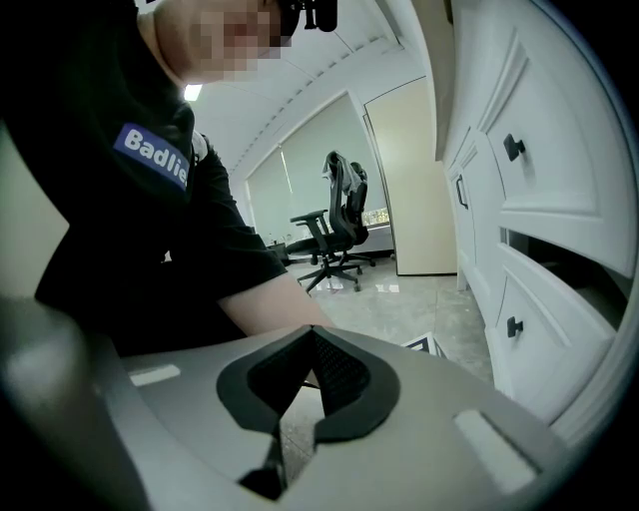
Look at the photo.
* **further back: pixel [406, 255] or pixel [226, 141]:** pixel [226, 141]
* **pixel [379, 212] z distance from camera (centimetres):** 200
* **distance camera to pixel [443, 214] (centimetres):** 90
* **3D dist pixel [340, 284] to pixel [341, 191] (centimetres):** 80
* **closer: pixel [268, 165] or pixel [341, 191]:** pixel [341, 191]
* **camera depth of pixel [340, 284] (centimetres):** 133
* **est. distance pixel [443, 214] to pixel [379, 212] (centimetres):** 114
* **real distance pixel [268, 165] to pixel [406, 255] (centimetres):** 359
